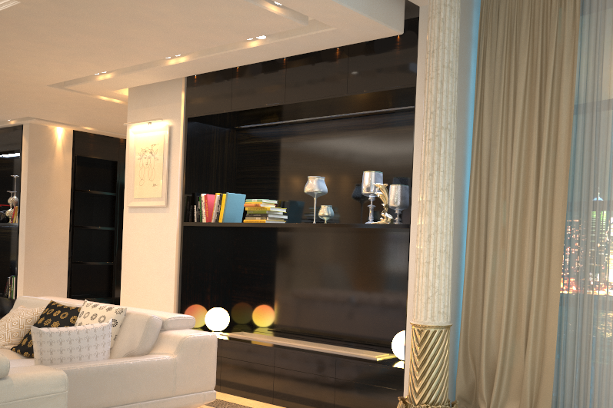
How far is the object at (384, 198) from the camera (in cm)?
480.8
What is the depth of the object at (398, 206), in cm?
503.2
